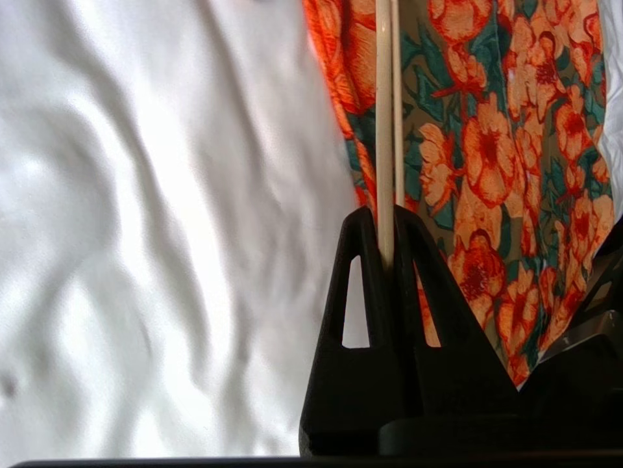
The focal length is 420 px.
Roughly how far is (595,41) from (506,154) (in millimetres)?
278

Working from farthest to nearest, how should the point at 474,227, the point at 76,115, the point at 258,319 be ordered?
the point at 474,227 > the point at 258,319 > the point at 76,115

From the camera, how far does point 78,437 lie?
0.585 feet

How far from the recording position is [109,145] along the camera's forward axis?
0.609 feet

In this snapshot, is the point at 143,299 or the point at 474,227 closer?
the point at 143,299

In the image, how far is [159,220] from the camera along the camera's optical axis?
199 millimetres

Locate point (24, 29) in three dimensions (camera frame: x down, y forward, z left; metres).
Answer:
(-0.077, 0.167, 0.108)

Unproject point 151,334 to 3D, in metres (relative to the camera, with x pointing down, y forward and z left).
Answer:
(0.046, 0.197, 0.073)

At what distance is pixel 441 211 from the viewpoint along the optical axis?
341 millimetres

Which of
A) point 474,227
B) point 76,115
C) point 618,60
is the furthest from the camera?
point 618,60

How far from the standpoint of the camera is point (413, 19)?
311mm

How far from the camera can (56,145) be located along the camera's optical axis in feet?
0.57

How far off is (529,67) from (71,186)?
44.9cm

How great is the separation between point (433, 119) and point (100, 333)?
0.27 meters

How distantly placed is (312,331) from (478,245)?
0.20 m

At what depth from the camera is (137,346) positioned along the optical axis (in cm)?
19.3

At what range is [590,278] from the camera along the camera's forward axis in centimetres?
59.0

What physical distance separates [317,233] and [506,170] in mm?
252

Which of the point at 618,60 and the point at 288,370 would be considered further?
the point at 618,60

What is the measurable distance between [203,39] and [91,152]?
0.261 ft

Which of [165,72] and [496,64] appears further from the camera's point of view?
[496,64]

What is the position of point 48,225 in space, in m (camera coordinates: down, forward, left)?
(-0.003, 0.171, 0.102)

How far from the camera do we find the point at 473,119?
14.17 inches
